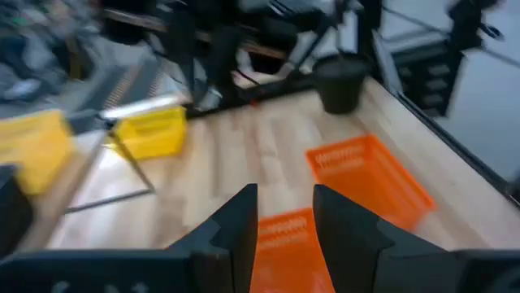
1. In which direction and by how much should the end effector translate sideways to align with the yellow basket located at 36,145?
left by 0.301 m
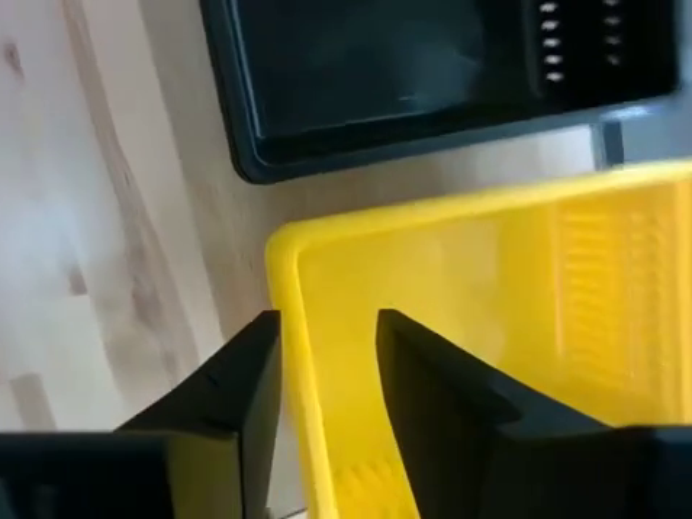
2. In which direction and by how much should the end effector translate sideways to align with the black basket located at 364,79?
right by 0.040 m
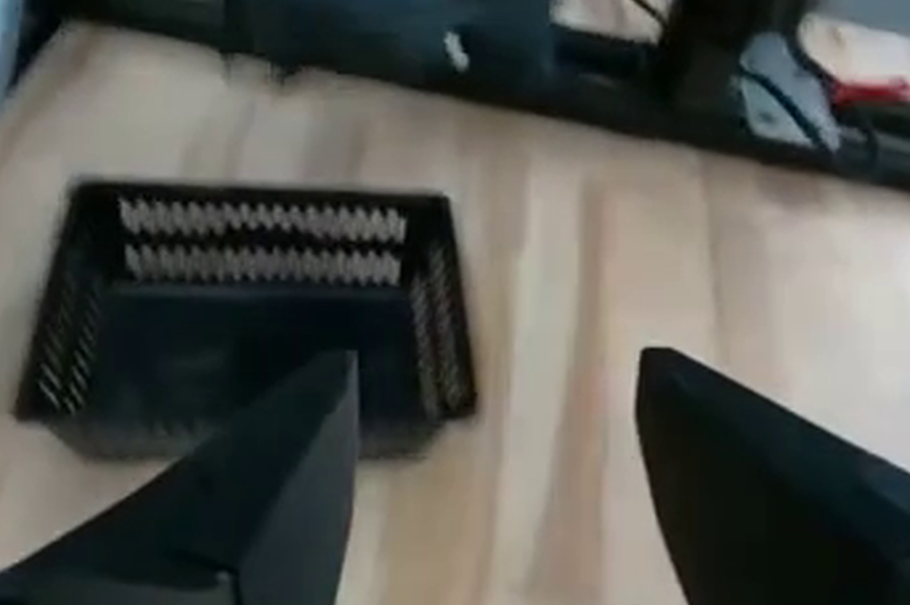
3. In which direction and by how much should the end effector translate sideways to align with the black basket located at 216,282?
left by 0.107 m
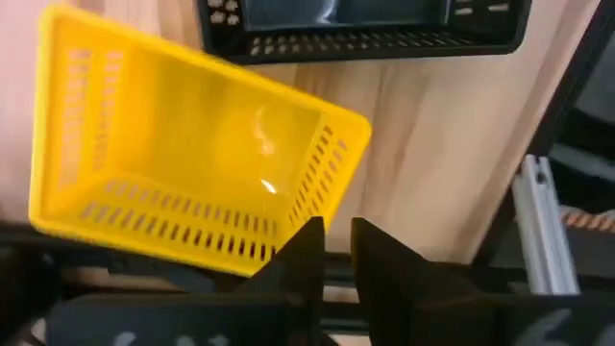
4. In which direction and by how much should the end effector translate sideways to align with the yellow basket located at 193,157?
left by 0.102 m
